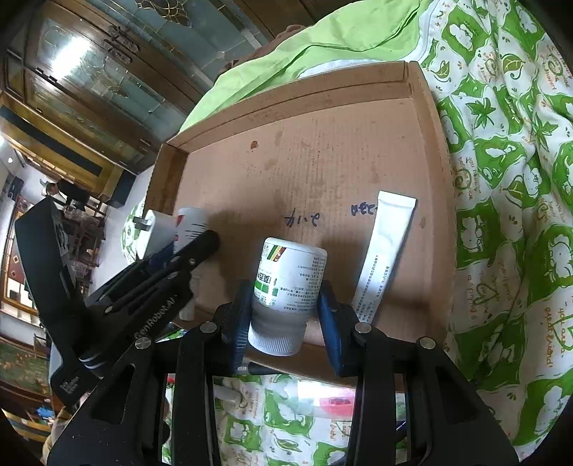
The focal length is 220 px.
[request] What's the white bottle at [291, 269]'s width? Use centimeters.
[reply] 3.0
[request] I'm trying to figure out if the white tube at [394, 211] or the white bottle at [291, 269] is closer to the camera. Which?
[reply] white bottle
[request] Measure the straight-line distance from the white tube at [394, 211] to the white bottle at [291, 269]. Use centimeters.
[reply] 7.6
